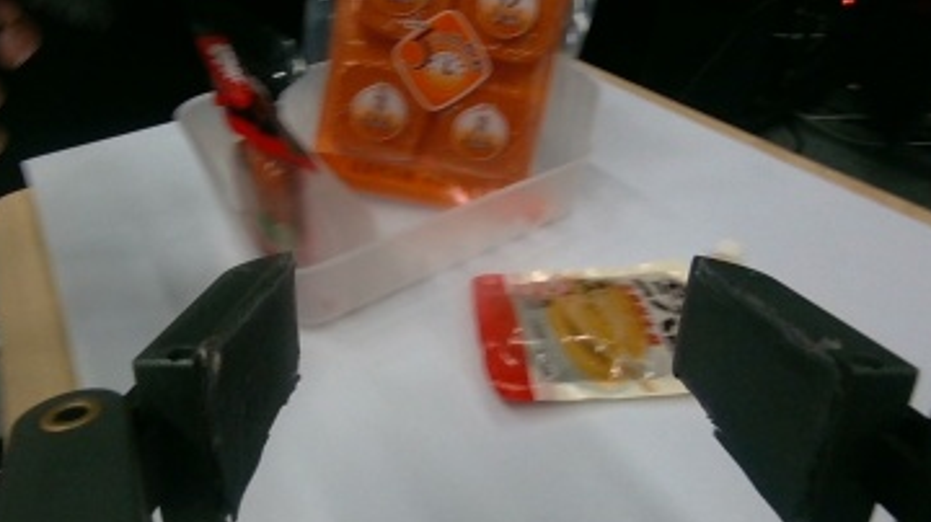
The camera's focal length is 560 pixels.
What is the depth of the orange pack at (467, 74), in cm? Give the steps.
Real size ≈ 14.1 cm
Edge pixels: (333, 57), (546, 85)
Size in pixels = sqrt((546 - 333)^2 + (85 - 57)^2) = 215 px
Depth = focal length * real size / size in pixels = 560 * 14.1 / 215 = 36.7 cm
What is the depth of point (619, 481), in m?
0.247
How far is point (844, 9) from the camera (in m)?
1.666
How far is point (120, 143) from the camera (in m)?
0.489
